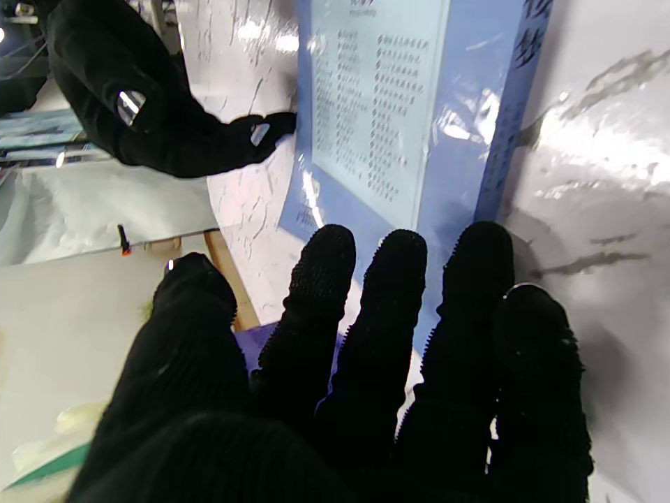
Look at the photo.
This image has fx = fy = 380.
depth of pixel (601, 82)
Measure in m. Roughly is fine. 0.08 m.
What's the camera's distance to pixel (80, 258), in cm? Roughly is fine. 107 cm.
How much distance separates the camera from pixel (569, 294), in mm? 101 mm.
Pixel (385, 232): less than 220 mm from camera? Yes.
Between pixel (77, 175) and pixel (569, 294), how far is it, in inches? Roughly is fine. 133 in.
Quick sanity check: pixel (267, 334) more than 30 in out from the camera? No.
